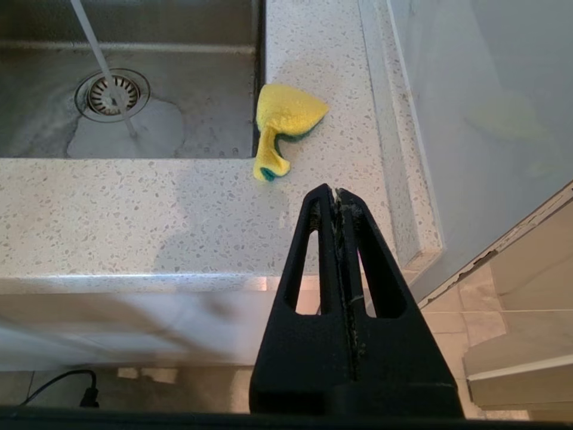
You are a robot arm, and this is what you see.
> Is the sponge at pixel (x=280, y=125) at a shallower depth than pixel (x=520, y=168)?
nope
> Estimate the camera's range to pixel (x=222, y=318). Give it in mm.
327 mm
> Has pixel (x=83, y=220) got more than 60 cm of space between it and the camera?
nope
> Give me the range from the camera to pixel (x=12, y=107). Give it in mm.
585 mm
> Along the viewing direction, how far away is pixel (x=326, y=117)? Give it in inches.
11.9 in
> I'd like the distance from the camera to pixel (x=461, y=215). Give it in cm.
19.6 cm
